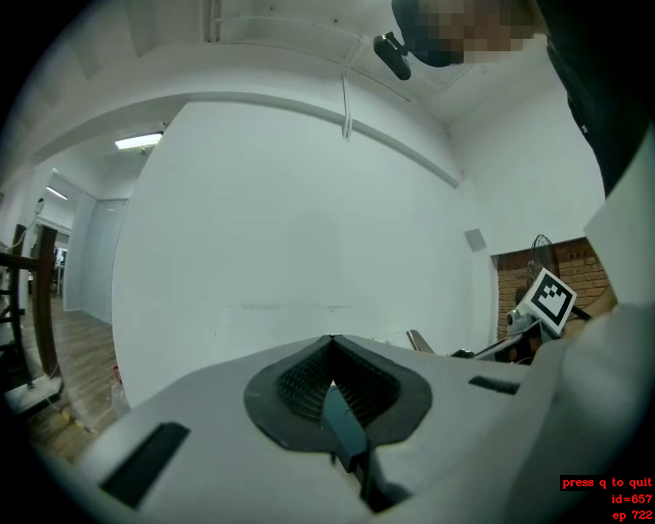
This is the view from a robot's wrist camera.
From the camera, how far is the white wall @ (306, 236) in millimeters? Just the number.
635
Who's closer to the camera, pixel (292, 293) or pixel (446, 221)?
pixel (292, 293)
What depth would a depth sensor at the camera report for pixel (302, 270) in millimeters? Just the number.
612
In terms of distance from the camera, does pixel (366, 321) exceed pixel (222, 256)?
yes
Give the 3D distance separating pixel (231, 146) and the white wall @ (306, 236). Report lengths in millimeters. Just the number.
582
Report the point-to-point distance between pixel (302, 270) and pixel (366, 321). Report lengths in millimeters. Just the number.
378
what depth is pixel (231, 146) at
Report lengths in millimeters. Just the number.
564
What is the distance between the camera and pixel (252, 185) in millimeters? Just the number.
583
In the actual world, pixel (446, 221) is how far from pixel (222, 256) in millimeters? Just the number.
1464
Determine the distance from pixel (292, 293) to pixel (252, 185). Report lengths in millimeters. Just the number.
485
